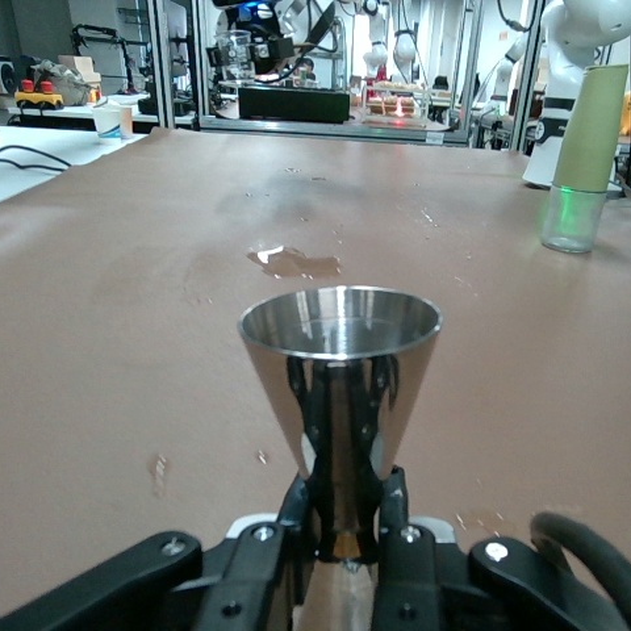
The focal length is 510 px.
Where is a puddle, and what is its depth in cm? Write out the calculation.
Pixel: (292, 260)
Opposite edges: (253, 262), (338, 262)
Apparent span = 338 - 253 = 85 px
Real span ≈ 9.7 cm
Distance from the camera = focal length · real span / apparent span = 510 · 9.7 / 85 = 58.2 cm
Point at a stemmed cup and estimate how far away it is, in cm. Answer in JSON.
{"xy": [339, 381], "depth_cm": 10.8}
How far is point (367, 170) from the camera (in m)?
1.190
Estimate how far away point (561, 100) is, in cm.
107.6
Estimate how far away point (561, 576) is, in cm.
10.3
